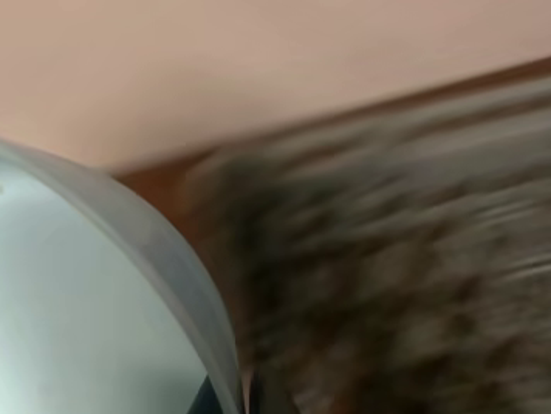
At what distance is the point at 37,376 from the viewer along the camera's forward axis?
0.433ft

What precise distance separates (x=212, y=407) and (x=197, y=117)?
0.407 metres

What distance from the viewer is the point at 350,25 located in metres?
0.448

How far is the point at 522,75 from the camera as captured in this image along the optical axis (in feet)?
1.517

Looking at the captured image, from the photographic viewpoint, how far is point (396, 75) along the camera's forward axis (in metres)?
0.509

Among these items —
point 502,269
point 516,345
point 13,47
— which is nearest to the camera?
point 13,47

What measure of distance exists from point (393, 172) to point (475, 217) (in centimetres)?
7.8

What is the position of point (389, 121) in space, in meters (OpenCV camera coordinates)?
(0.098, -0.074, 0.450)

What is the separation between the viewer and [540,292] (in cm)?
40.7

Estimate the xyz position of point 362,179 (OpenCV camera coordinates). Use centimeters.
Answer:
(7.6, -2.4, 45.3)

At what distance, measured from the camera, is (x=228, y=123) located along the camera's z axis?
48.2 cm

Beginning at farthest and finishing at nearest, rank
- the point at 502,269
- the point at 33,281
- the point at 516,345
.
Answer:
the point at 502,269, the point at 516,345, the point at 33,281

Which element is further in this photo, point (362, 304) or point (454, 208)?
point (454, 208)

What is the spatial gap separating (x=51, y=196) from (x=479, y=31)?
481mm

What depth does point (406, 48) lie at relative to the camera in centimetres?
48.9

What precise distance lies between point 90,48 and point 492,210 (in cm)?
35.4

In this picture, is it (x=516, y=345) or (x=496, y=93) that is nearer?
(x=516, y=345)

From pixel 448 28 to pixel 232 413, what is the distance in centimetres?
48.5

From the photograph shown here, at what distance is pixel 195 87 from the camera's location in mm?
438

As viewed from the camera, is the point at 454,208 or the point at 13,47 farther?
the point at 454,208

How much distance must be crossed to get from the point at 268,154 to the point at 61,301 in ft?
1.097

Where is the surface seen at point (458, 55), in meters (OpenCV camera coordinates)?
(0.179, -0.148, 0.514)

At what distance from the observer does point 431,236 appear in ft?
1.430
